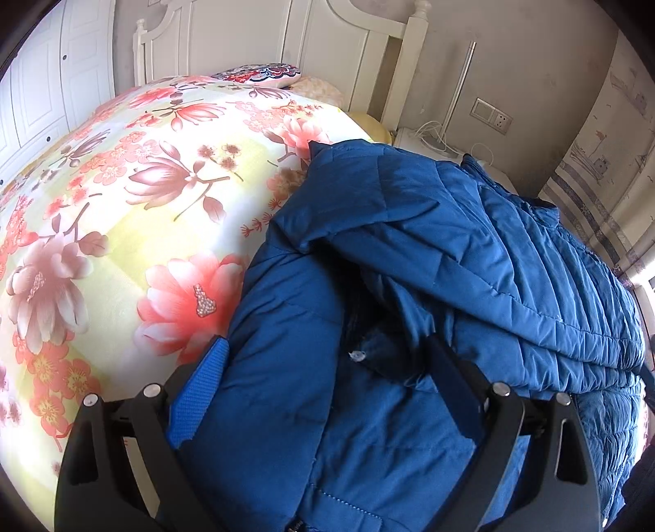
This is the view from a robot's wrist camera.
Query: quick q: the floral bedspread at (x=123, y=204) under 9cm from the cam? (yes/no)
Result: No.
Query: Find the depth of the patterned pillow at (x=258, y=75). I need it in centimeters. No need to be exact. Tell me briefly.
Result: Approximately 57cm.
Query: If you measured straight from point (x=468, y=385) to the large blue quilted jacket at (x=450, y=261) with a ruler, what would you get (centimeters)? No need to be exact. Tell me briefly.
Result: About 6cm, straight-line.
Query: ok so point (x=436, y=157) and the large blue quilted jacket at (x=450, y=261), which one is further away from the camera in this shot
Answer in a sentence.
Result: Point (x=436, y=157) lies farther out.
